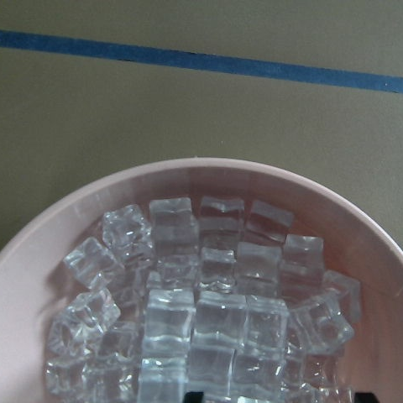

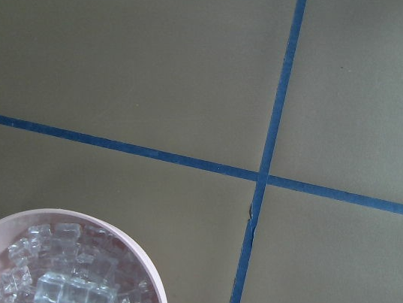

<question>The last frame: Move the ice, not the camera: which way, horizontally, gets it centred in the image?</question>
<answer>right</answer>
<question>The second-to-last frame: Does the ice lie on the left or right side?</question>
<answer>left</answer>
